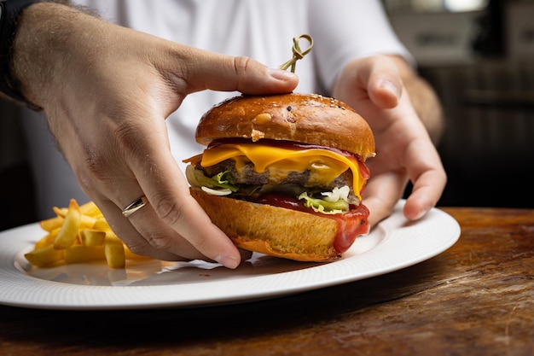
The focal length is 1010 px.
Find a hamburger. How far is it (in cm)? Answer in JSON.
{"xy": [284, 174], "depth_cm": 59.6}
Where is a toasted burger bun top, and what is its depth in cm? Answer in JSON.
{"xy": [289, 122], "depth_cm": 58.9}
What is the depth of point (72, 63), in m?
0.60
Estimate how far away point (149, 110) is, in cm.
56.6
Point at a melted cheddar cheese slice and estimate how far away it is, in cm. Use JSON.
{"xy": [287, 162], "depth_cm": 59.1}
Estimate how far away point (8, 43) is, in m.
0.67
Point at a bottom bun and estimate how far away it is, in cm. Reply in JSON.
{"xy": [272, 229], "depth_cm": 59.4}
